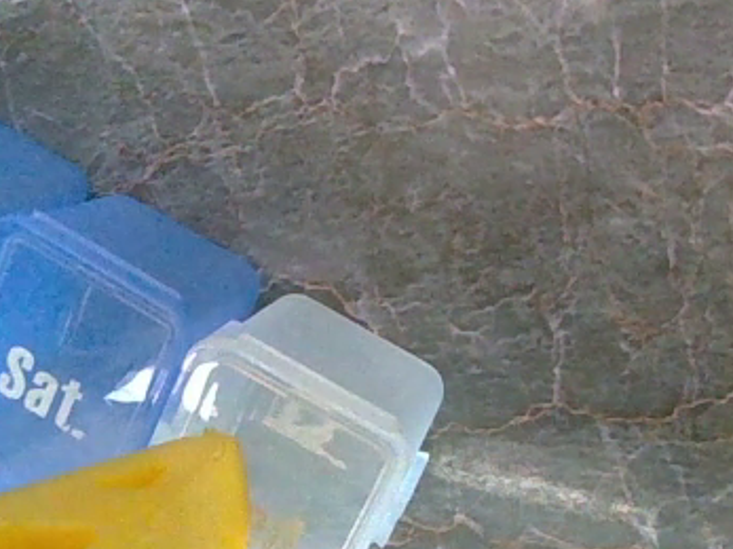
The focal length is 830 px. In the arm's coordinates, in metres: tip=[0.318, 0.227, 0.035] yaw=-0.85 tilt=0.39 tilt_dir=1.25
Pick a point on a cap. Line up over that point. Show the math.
Cap: at (87, 298)
Where the gripper would land: (523, 408)
Gap right in the picture ≈ -0.047 m
Gap up in the picture ≈ 0.019 m
Picture right, in the arm's axes = (cos(yaw), sin(yaw)) = (cos(-0.85), sin(-0.85)) = (0.660, -0.751)
Picture up, in the arm's axes = (-sin(yaw), cos(yaw)) = (0.751, 0.660)
Move = gap right × picture right + gap up × picture up = -0.047 × (0.660, -0.751) + 0.019 × (0.751, 0.660) = (-0.017, 0.048) m
Goal = tip + move = (0.318, 0.227) + (-0.017, 0.048) = (0.301, 0.275) m
Length of the move = √((-0.017)² + 0.048²) = 0.051 m
Lined up already (within 0.02 m)? 0.051 ≥ 0.02, so no
